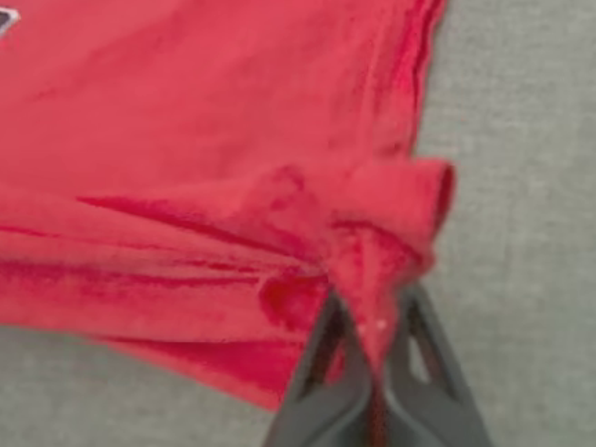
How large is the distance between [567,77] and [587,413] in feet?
0.335

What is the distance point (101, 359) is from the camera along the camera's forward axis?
6.91 inches

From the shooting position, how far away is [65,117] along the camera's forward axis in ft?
0.691

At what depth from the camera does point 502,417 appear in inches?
5.73

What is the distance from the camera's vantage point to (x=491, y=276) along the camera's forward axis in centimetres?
16.4

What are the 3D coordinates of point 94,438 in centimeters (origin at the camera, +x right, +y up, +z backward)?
(-4.8, -5.1, -16.4)

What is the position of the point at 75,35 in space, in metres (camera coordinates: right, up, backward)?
(-0.074, 0.063, -0.238)

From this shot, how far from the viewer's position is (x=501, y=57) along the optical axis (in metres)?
0.206

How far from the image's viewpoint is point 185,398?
0.164 metres

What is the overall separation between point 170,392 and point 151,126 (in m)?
0.078

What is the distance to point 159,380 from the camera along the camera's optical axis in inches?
6.64

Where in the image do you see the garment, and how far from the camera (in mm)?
[69,44], 234 mm

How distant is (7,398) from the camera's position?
176 mm
